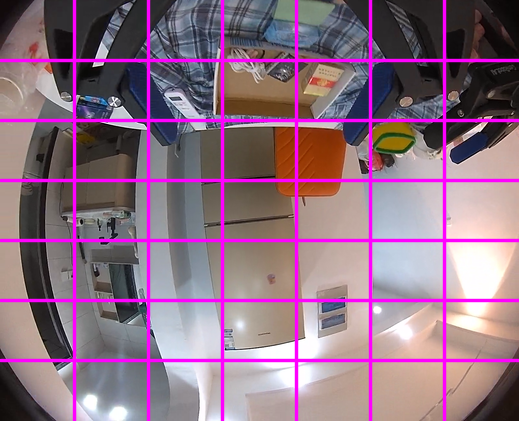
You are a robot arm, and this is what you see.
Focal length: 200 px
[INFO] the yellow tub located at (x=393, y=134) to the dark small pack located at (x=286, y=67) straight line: 0.366 meters.
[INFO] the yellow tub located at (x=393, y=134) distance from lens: 0.444 meters.
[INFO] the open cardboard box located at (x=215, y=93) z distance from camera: 0.323 meters.
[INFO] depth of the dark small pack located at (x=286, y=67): 0.292 meters.
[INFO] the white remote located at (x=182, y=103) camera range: 0.353 meters.
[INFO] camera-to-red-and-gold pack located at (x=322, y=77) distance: 0.313 meters.
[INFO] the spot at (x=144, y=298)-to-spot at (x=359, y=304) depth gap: 0.409 meters.
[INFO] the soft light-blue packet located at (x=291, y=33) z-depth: 0.204 meters.
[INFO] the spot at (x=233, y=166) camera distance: 1.173 meters.
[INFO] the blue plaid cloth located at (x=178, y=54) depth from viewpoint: 0.243 meters.
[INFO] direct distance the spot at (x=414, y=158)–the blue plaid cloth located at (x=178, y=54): 3.201 meters.
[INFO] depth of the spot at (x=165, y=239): 1.139 meters.
